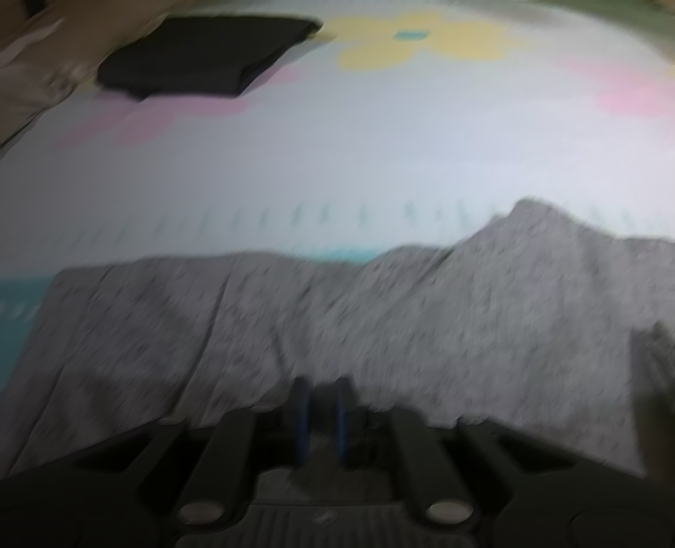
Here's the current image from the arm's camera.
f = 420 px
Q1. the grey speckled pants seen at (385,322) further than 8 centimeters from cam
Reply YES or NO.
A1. YES

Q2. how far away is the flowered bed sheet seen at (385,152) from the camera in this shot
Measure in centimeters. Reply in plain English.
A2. The camera sees the flowered bed sheet seen at (385,152) at a depth of 30.5 centimeters.

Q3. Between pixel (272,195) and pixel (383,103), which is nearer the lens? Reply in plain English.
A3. For pixel (383,103) versus pixel (272,195), closer to the camera is pixel (272,195).

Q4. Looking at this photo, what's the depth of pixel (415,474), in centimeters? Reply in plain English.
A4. Judging by eye, pixel (415,474) is 7.0 centimeters from the camera.

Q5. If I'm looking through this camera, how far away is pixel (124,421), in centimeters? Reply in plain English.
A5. Measured from the camera, pixel (124,421) is 13.9 centimeters away.

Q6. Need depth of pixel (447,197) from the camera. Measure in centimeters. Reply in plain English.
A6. The z-distance from the camera to pixel (447,197) is 26.5 centimeters.

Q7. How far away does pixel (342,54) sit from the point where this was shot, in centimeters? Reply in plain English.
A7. Pixel (342,54) sits 46.0 centimeters from the camera.

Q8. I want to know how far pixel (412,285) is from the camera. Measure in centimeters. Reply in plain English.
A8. Pixel (412,285) sits 19.1 centimeters from the camera.

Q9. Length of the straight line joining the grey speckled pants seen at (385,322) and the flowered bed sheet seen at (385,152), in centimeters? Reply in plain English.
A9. The straight-line distance between the grey speckled pants seen at (385,322) and the flowered bed sheet seen at (385,152) is 17.0 centimeters.

